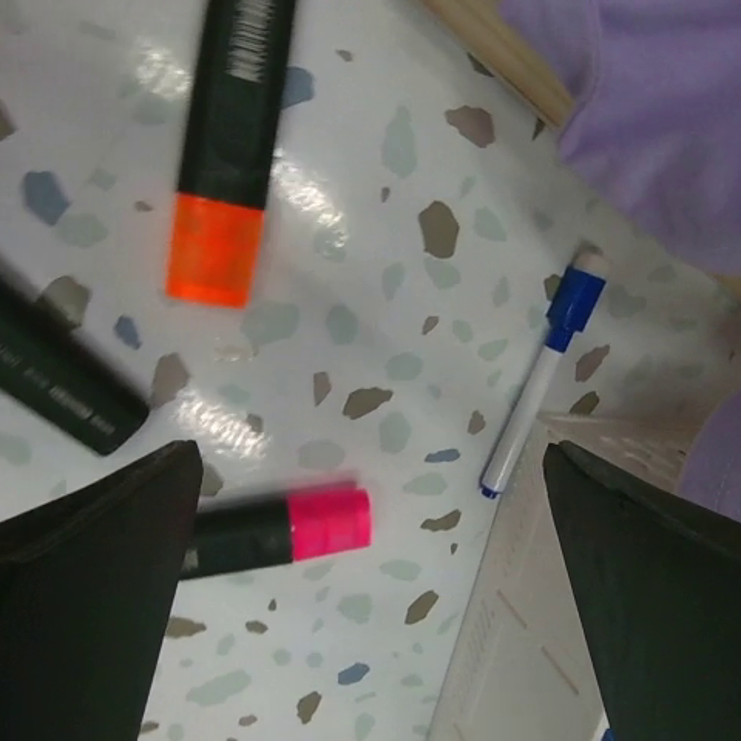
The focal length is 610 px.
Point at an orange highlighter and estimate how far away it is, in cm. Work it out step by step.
Position in the image: (241, 70)
Edge pixels: (185, 142), (272, 155)
Apparent size = √((272 − 185)² + (155 − 142)²) = 88 px
Physical size ≈ 2.5 cm
Depth = focal length × physical size / apparent size = 610 × 2.5 / 88 = 17.3 cm
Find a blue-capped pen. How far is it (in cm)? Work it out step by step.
Position in the image: (584, 278)
Edge pixels: (485, 496), (597, 250)
Apparent size = √((597 − 485)² + (496 − 250)²) = 270 px
Physical size ≈ 11.5 cm
Depth = focal length × physical size / apparent size = 610 × 11.5 / 270 = 26.0 cm
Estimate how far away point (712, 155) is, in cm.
15.3
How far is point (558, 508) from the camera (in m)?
0.137
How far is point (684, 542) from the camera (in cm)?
8.3
